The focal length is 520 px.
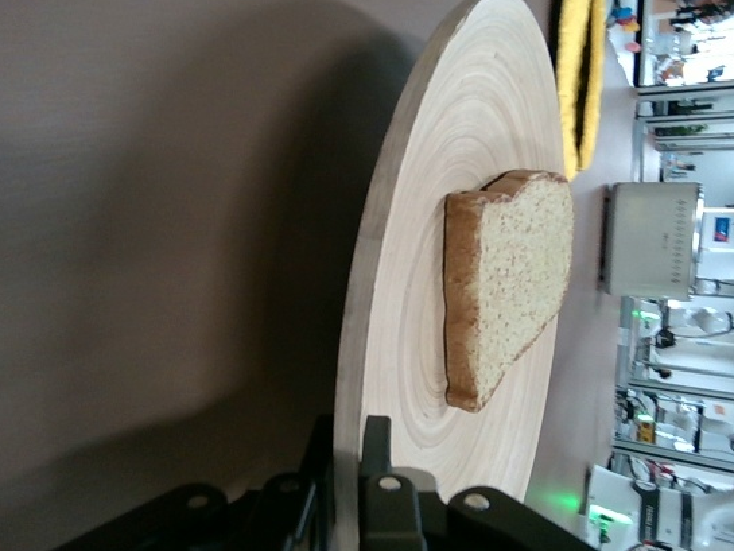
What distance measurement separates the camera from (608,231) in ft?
3.601

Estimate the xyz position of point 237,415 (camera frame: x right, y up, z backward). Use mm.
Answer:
(-45, -49, -184)

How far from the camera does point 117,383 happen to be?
0.143 m

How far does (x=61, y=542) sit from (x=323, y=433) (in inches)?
2.75

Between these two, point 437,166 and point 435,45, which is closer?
point 435,45

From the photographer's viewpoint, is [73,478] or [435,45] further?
[435,45]

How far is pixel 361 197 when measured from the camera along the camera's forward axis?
244 millimetres

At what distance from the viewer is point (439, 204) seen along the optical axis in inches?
9.77

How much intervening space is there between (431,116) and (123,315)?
0.140 meters

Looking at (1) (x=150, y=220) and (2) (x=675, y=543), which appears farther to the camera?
(2) (x=675, y=543)

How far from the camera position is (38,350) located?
0.125m

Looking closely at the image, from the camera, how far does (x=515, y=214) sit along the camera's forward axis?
275 millimetres

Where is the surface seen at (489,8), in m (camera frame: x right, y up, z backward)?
(0.051, 0.112, -0.214)

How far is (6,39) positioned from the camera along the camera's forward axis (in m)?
0.114

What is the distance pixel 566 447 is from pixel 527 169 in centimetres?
67.0

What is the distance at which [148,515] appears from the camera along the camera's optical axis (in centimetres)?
10.9

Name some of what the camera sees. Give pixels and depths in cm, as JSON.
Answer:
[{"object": "plate", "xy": [459, 182], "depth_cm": 26.1}]
